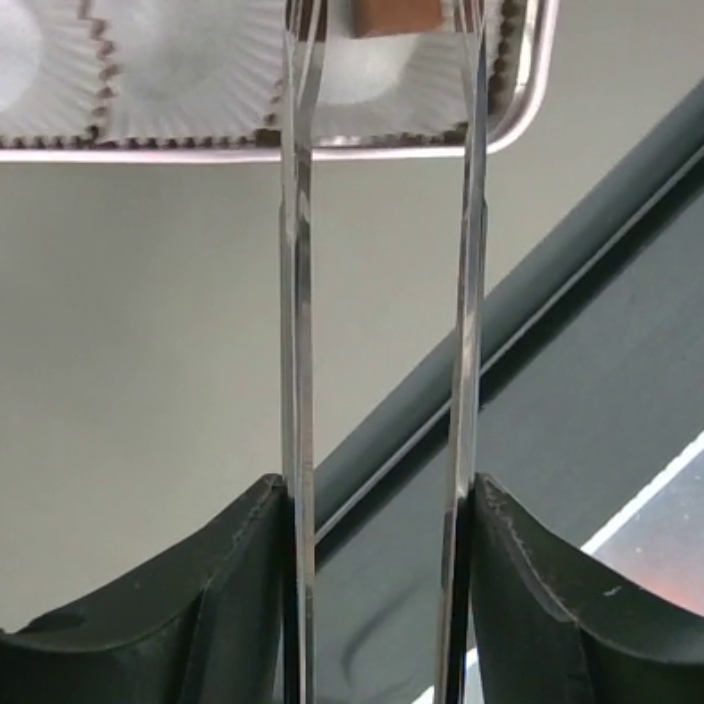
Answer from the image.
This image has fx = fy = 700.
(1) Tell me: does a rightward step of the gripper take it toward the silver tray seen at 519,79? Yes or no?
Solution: yes
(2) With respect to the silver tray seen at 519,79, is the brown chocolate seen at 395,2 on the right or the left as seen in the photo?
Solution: left
